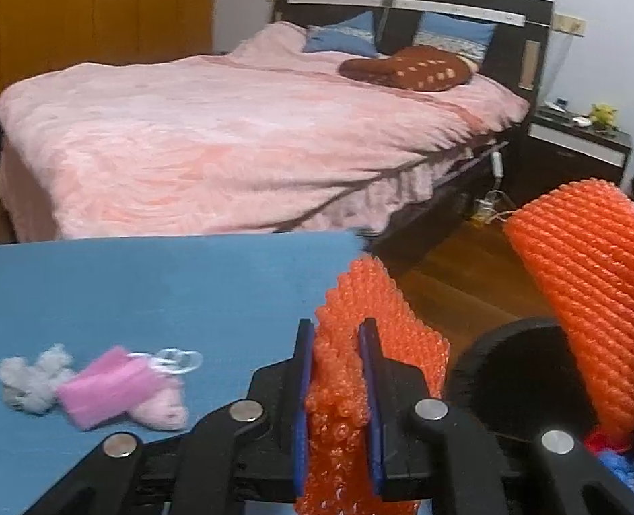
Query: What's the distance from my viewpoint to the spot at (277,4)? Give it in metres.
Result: 2.56 meters.
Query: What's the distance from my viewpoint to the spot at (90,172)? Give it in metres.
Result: 0.61 meters.
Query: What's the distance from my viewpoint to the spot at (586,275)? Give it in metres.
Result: 0.18 meters.
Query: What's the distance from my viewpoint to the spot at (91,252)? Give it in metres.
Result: 0.47 meters.
